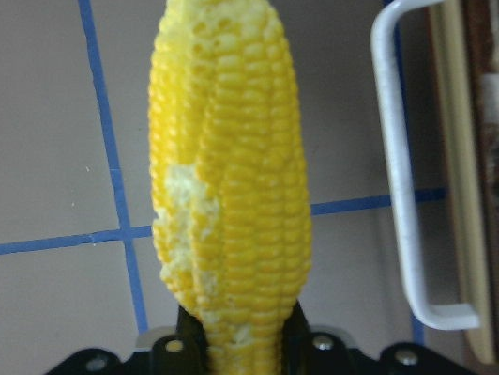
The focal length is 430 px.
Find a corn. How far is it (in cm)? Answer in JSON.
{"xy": [233, 225], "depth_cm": 11.3}
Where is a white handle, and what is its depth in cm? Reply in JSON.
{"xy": [460, 316], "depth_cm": 22.4}
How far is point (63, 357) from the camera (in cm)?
42.2
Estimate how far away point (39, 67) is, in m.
0.376
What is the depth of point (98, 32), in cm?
36.6
